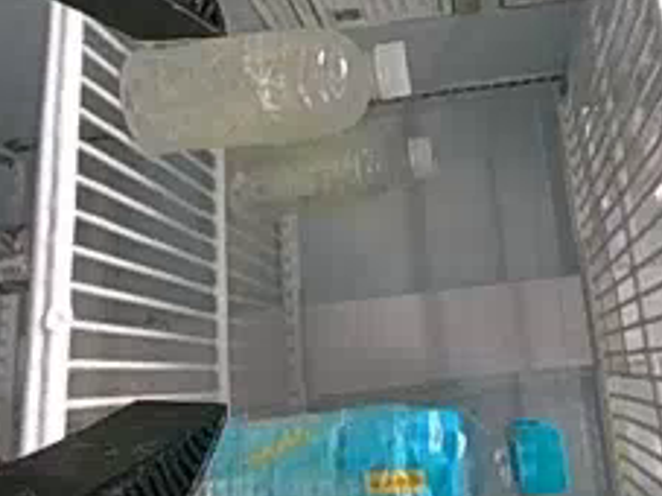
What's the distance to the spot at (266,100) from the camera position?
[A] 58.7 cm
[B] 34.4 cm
[B]
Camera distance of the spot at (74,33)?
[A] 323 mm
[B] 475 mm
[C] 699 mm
[A]
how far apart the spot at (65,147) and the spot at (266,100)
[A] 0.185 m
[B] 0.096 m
[B]
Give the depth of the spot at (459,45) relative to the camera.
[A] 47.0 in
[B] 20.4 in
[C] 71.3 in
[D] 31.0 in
[B]
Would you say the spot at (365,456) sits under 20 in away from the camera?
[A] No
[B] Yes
[B]
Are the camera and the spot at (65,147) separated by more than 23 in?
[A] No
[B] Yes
[A]
